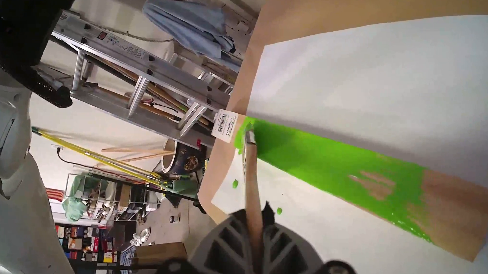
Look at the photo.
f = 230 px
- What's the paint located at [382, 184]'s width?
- approx. 3.7 cm
